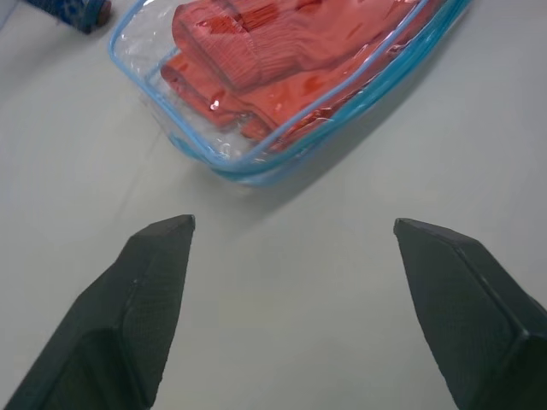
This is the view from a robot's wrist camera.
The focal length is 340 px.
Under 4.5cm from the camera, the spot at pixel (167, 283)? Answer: no
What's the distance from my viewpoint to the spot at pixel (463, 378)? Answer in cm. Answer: 6.8
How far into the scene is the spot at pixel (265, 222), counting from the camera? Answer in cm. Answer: 22.3
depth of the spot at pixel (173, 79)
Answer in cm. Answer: 24.8
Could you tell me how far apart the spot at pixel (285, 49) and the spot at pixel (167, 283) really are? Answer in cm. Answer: 18.3
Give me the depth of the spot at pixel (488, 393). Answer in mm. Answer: 62
